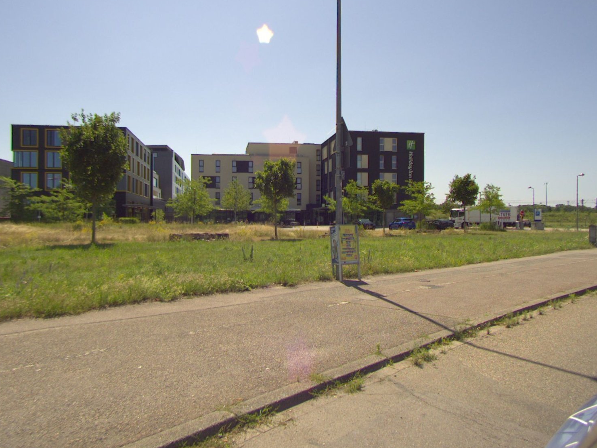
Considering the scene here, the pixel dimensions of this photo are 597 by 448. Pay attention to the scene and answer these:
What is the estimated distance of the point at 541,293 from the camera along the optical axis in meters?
8.12

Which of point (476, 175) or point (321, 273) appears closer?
point (321, 273)

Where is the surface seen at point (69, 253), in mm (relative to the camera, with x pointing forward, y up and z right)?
(12717, -970, -7645)

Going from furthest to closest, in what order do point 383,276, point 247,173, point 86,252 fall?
1. point 247,173
2. point 86,252
3. point 383,276

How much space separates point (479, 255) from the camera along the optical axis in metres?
14.7

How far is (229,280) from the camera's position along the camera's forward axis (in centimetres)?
758

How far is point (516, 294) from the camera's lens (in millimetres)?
8064

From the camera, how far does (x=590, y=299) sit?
8103mm

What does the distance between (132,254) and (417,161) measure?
66.0 metres

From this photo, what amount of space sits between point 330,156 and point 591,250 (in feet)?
193

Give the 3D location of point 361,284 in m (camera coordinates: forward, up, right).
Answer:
(8.70, -1.24, 1.32)

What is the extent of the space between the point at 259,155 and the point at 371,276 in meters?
69.7

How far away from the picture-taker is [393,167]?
72284 mm

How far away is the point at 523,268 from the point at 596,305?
4774 mm

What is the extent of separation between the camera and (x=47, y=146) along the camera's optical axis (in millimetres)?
61261

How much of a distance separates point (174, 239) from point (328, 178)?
194ft

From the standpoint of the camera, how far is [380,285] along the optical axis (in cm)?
873

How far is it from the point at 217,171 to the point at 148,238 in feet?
184

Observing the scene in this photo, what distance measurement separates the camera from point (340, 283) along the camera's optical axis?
8657mm

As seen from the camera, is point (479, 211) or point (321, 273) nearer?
point (321, 273)

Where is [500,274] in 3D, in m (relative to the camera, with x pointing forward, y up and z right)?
(10.73, -1.24, 5.09)

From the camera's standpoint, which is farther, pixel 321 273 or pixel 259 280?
pixel 321 273

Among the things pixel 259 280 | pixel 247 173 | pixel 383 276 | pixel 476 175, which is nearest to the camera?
pixel 259 280
